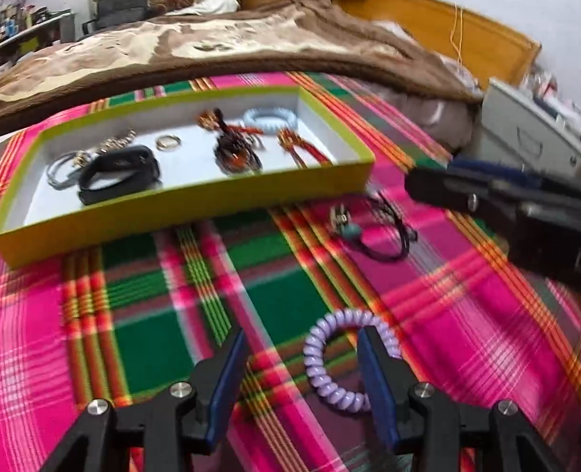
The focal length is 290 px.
**In terms of depth, which comes first from the camera: point (175, 141) or point (410, 195)?**
point (410, 195)

**Order point (347, 426) and point (204, 426) by distance to the camera: which is closest?**
point (204, 426)

**Note to self: check how much farther point (374, 42) is from the camera than point (492, 433).**
0.897 m

**Quick one: depth of point (456, 297)?**
0.168 m

